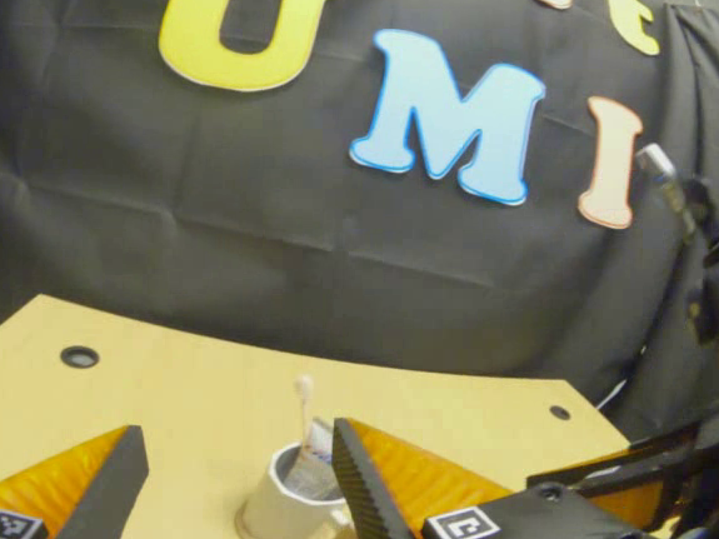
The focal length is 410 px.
**Question:** Say whether the point at [185, 369] sits closer to the lens than the point at [299, 315] does.
**Answer:** yes

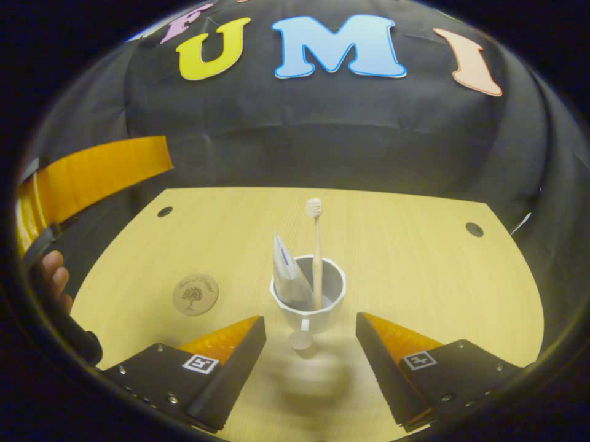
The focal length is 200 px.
**Question:** Say whether the coaster located at [195, 295] sits closer to the lens than the point at [181, 320] does.
**Answer:** no

